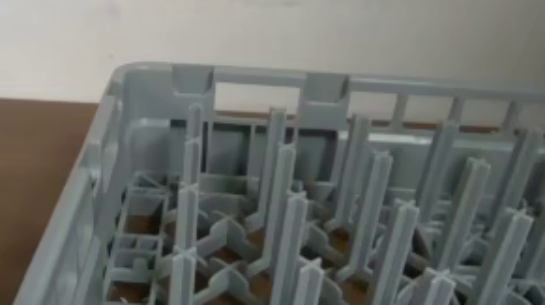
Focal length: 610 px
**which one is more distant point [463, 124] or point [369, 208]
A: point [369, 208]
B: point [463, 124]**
B

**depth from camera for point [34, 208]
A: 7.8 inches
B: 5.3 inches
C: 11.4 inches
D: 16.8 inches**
D

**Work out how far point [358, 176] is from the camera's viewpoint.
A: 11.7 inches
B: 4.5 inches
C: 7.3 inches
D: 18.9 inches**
D

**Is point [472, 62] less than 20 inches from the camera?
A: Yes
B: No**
B

